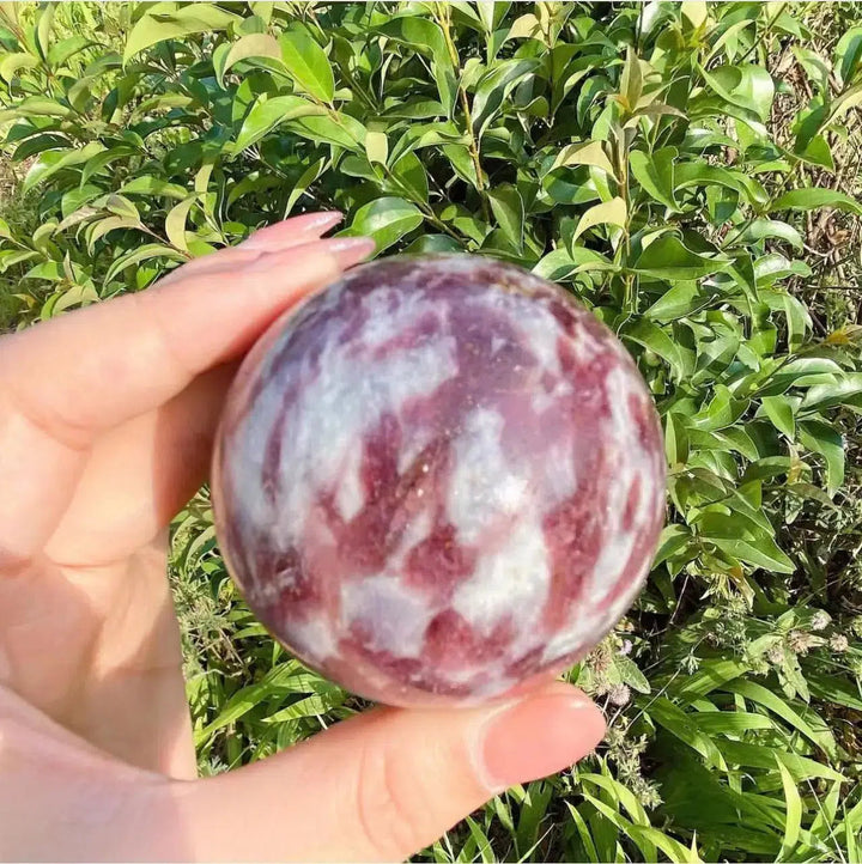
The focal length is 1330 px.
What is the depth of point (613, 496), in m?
0.195
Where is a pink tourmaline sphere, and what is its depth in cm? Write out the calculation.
Position in the image: (439, 481)
Edge pixels: (224, 553), (651, 402)
Size in the image = √((651 - 224)² + (553 - 402)²) = 453 px
Actual size ≈ 6.6 cm
Distance from the camera = focal length × actual size / size in the image = 1330 × 6.6 / 453 = 19.4 cm
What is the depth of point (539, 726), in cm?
20.7
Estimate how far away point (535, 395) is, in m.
0.191
